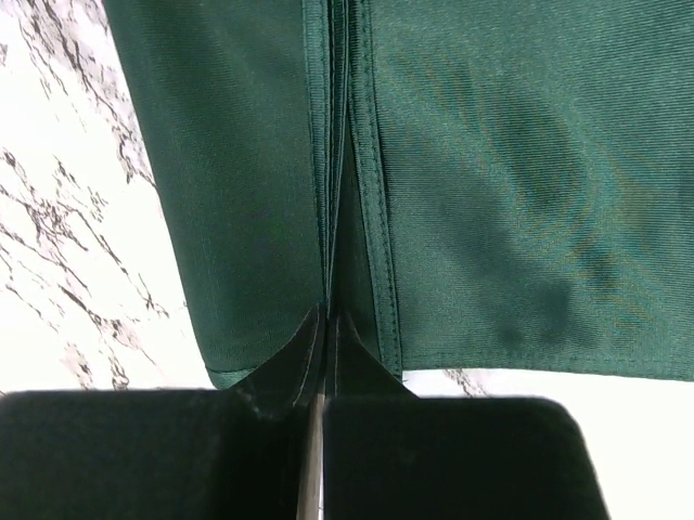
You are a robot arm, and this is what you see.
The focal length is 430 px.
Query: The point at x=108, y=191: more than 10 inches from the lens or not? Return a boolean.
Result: false
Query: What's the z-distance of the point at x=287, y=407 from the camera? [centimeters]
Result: Close to 6.5 centimeters.
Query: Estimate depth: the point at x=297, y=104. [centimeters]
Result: Somewhere near 12.8 centimeters.
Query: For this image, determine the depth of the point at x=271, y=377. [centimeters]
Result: Somewhere near 8.6 centimeters.
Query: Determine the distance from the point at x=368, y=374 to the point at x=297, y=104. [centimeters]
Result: Somewhere around 8.4 centimeters.
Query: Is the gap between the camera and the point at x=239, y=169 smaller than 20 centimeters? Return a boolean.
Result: true
